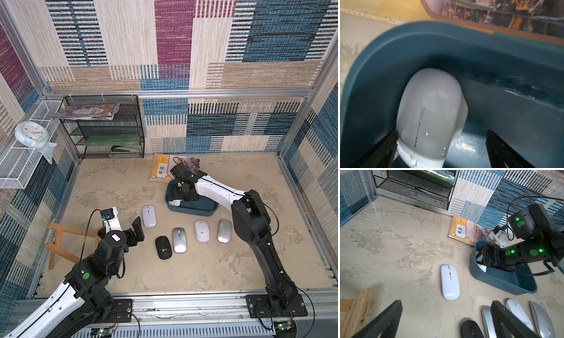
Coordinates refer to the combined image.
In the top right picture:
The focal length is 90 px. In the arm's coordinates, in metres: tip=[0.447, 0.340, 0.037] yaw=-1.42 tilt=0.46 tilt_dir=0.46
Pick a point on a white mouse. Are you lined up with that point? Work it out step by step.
White mouse: pixel (429, 108)
Where the gripper would land: (442, 137)
Offset right in the image ≈ -0.008 m
Offset up in the image ≈ 0.032 m
Image right, in the arm's axes = (cos(yaw), sin(yaw)) = (cos(-1.42), sin(-1.42)) = (0.150, -0.989)
Image up, in the arm's axes = (-sin(yaw), cos(yaw)) = (0.989, 0.150)
Move = offset right × image right + offset up × image up = -0.008 × (0.150, -0.989) + 0.032 × (0.989, 0.150) = (0.030, 0.013) m
Goal = tip + move = (0.447, 0.340) + (0.030, 0.013) = (0.477, 0.353) m
Distance to move = √(0.030² + 0.013²) = 0.033 m
Lined up (within 0.02 m)? 0.033 ≥ 0.02, so no
